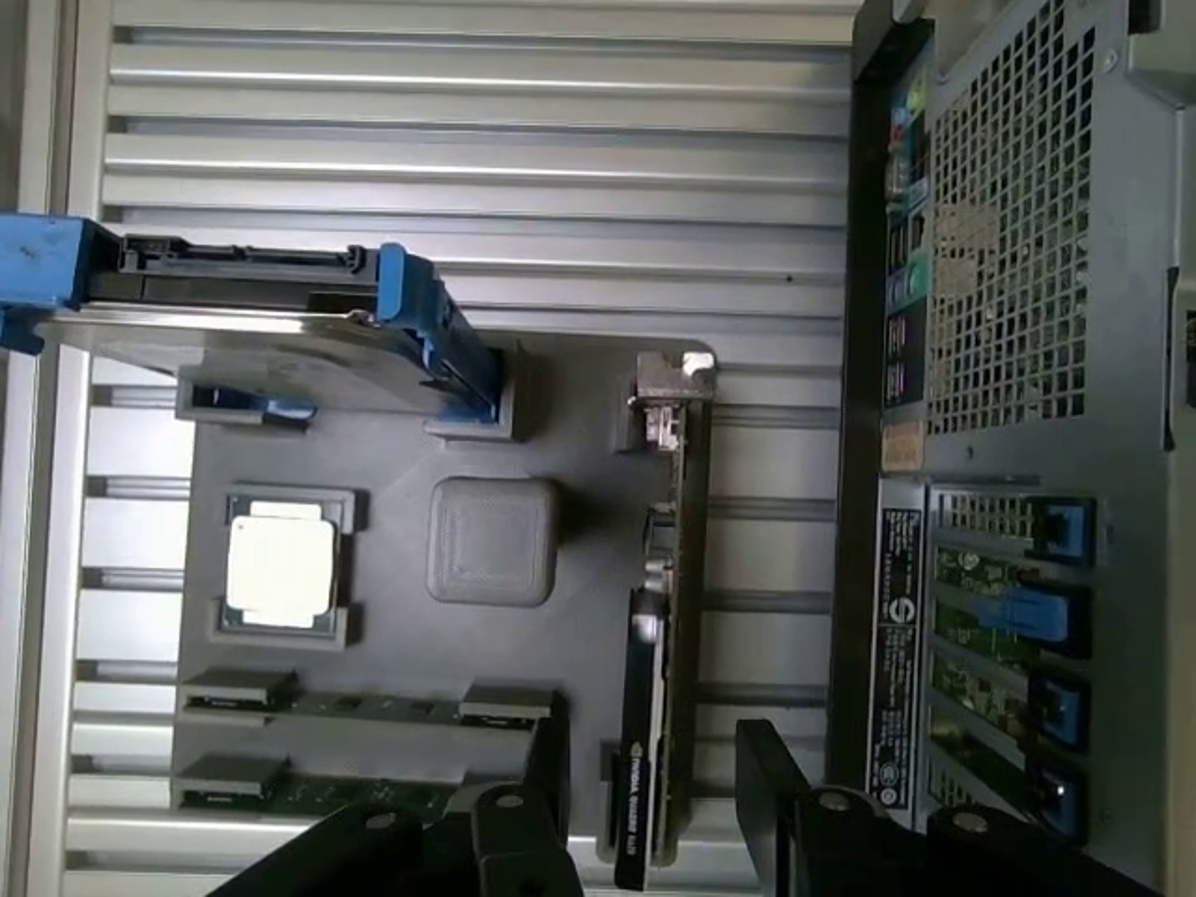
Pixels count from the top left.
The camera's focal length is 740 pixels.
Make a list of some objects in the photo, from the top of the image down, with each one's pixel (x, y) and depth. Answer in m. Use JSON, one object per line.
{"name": "gray plastic tray", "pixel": [572, 398], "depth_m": 0.311}
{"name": "green RAM module", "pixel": [995, 705], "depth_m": 0.273}
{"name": "green RAM module", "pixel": [296, 795], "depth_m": 0.293}

